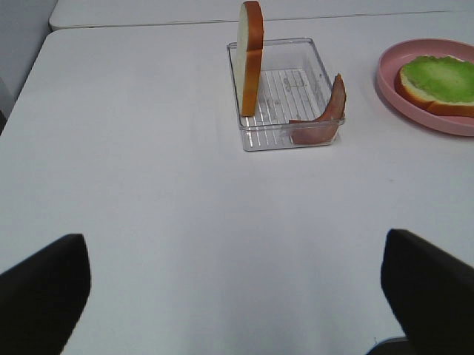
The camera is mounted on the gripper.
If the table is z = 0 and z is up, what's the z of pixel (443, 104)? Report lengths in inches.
Pixel (443, 104) is 1.1 inches above the table.
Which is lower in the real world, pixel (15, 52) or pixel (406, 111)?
Of pixel (15, 52) and pixel (406, 111), pixel (406, 111) is lower.
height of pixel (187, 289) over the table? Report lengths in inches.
Relative to the table, the height of pixel (187, 289) is 0.0 inches.
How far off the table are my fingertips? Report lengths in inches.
The fingertips are 9.8 inches off the table.
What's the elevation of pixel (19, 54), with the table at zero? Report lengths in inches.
Measured up from the table, pixel (19, 54) is at 1.1 inches.
